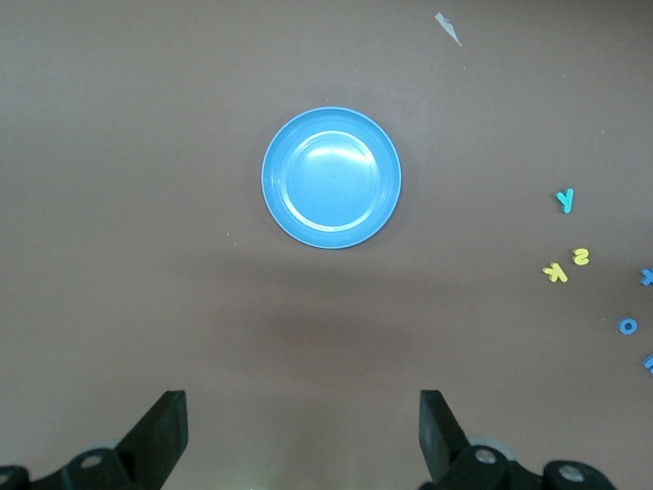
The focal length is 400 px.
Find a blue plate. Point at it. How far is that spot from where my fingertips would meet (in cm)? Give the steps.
Where the fingertips would meet: at (304, 399), depth ~ 16.4 cm
Blue plate: at (332, 168), depth ~ 56.8 cm
Ahead = object depth - fingertip depth = 56.8 - 16.4 = 40.4 cm
Right of the fingertips ~ 1.4 cm
Down from the fingertips ~ -17.8 cm
Distance = sqrt(ahead**2 + right**2 + down**2) = sqrt(40.4**2 + 1.4**2 + (-17.8)**2) = 44.2 cm
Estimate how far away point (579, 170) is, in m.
0.56
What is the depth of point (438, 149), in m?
0.56
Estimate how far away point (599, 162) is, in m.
0.56
